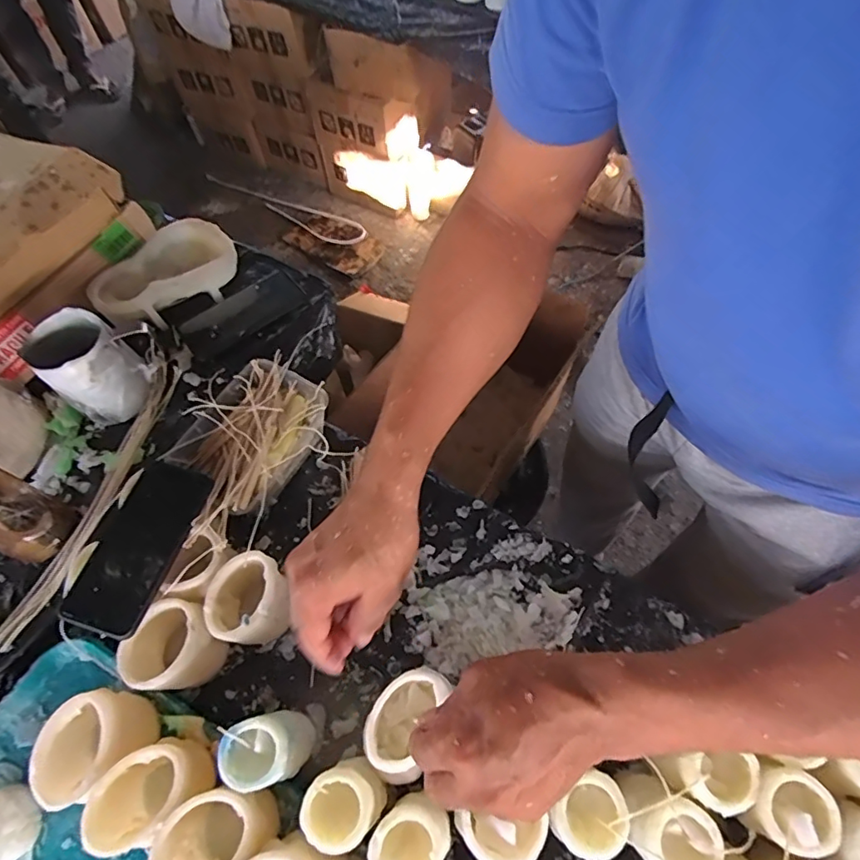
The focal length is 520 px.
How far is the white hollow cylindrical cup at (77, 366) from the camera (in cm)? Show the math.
Opposite edges: (42, 321), (136, 416)
Physical size ≈ 15.1 cm
Size in pixels = √((136 − 42)² + (416 − 321)²) = 134 px
Depth = focal length × physical size ÷ size in pixels = 520 × 15.1 ÷ 134 = 58.6 cm
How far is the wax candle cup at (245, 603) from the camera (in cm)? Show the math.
Opposite edges: (248, 551), (248, 645)
Physical size ≈ 9.2 cm
Size in pixels = 645 − 551 = 94 px
Depth = focal length × physical size ÷ size in pixels = 520 × 9.2 ÷ 94 = 50.9 cm
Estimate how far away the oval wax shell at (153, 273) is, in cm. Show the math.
Opposite edges: (112, 323), (227, 236)
Physical size ≈ 18.9 cm
Size in pixels = √((227 − 112)² + (323 − 236)²) = 144 px
Depth = focal length × physical size ÷ size in pixels = 520 × 18.9 ÷ 144 = 68.2 cm
